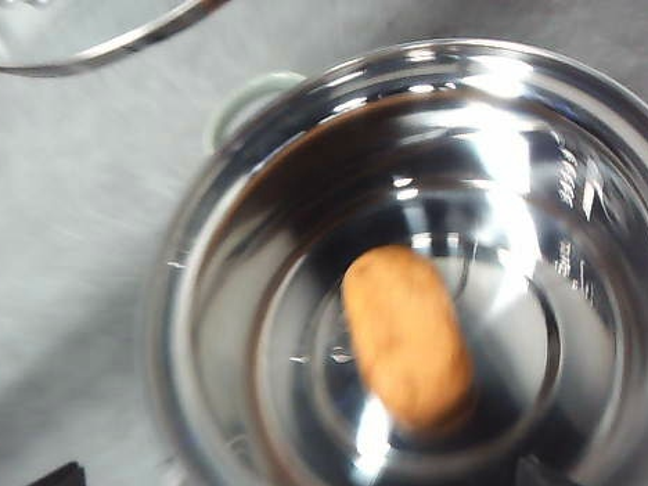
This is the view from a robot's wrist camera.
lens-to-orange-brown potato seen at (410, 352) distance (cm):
28.5
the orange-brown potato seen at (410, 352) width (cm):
5.0
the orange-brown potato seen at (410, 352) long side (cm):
9.3
